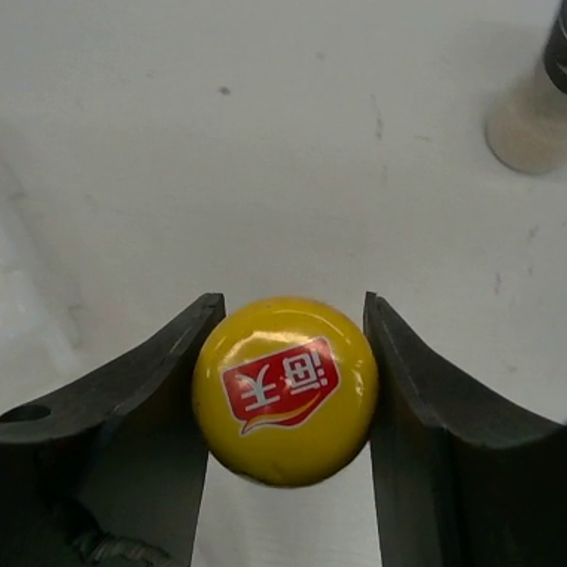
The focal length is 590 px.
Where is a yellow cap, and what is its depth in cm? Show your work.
Location: (286, 372)
Edges: (258, 479), (310, 301)
Size in the image = √((310 - 258)² + (479 - 301)²) = 185 px
Physical size ≈ 3.3 cm
Depth = focal length · physical size / size in the image = 590 · 3.3 / 185 = 10.5 cm
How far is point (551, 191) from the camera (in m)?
0.40
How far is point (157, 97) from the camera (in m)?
0.41
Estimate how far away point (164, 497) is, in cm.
8.9
